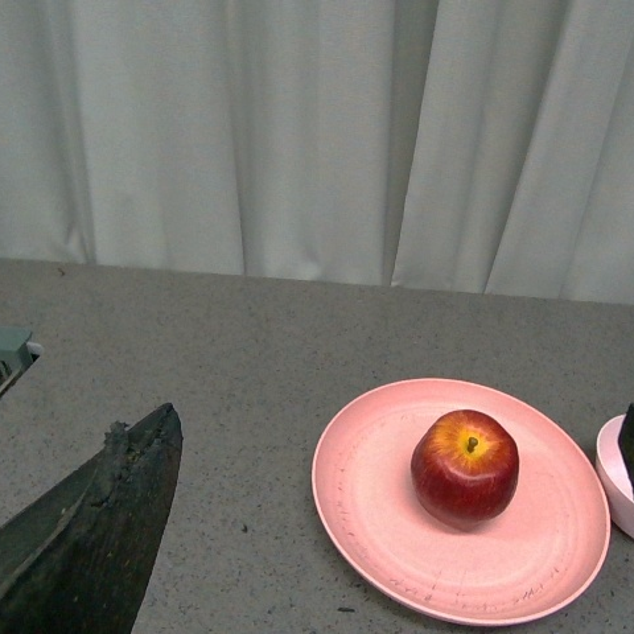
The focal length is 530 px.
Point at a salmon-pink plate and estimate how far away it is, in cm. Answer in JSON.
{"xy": [510, 571], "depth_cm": 37.4}
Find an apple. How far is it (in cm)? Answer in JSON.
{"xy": [466, 461], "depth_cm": 37.1}
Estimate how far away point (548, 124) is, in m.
0.583
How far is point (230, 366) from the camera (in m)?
0.563
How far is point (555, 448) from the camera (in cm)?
45.8
